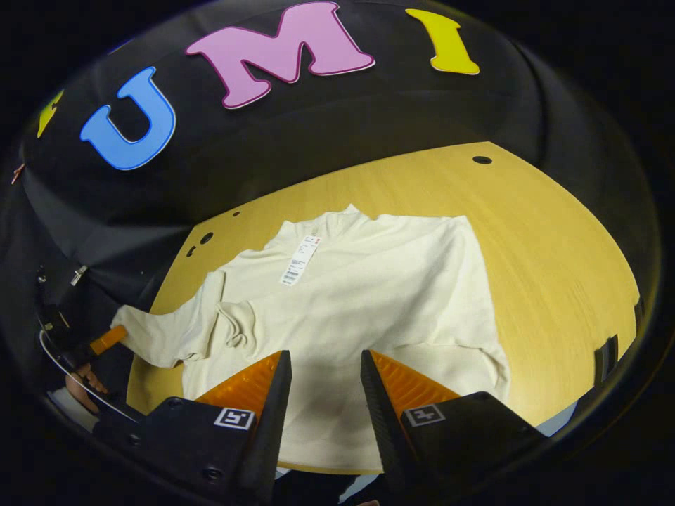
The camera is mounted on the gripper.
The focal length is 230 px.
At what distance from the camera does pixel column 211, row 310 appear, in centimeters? 38.5 centimeters.
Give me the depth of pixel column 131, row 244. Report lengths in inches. 23.6 inches.
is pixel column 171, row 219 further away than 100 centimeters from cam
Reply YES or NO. NO.
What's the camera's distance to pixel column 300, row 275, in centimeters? 39.4 centimeters.
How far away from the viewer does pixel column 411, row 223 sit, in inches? 15.4 inches.
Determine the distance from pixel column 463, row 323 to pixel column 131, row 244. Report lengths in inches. 40.2 inches.
